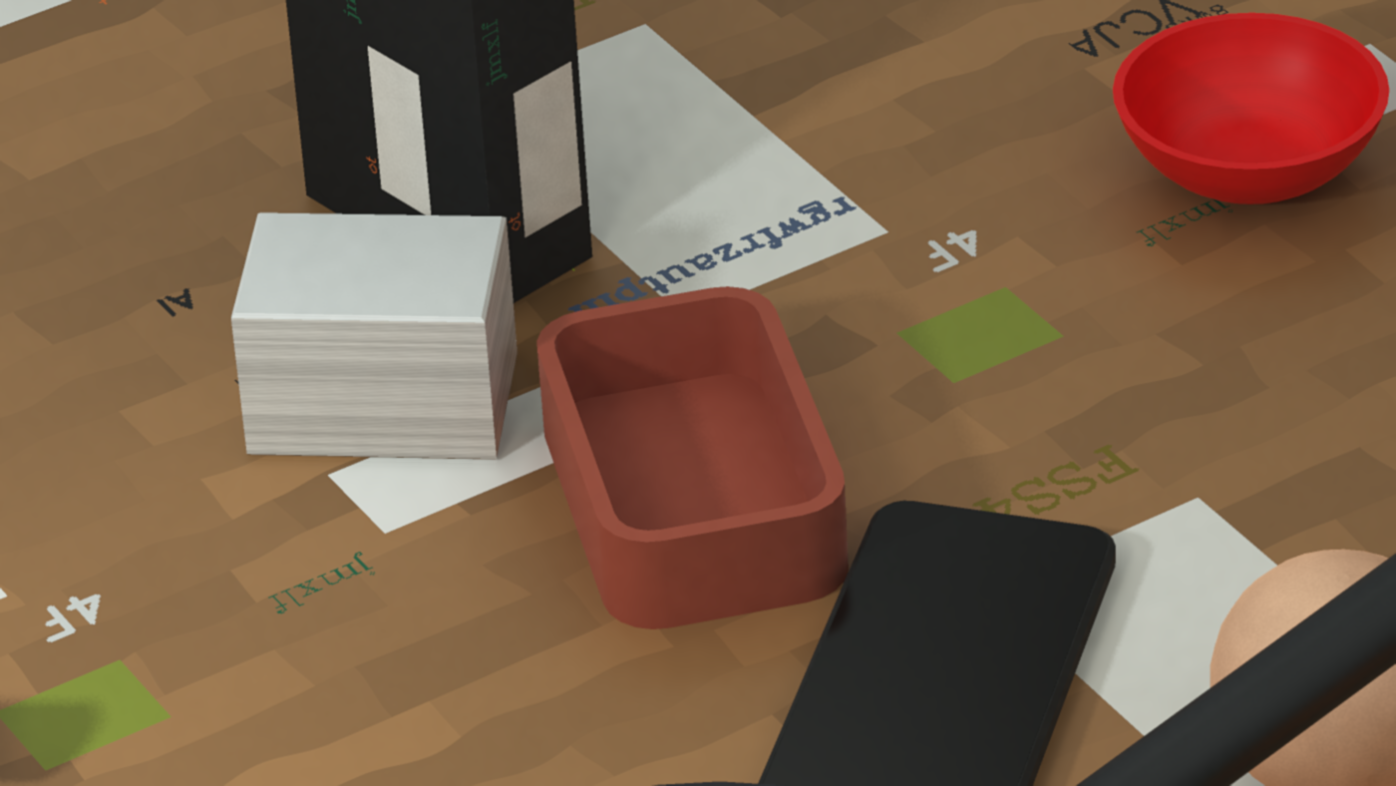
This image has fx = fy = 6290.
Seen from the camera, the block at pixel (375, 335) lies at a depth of 1.73 m.
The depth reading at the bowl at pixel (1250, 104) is 1.86 m.
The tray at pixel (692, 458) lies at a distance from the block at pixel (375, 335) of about 0.09 m.
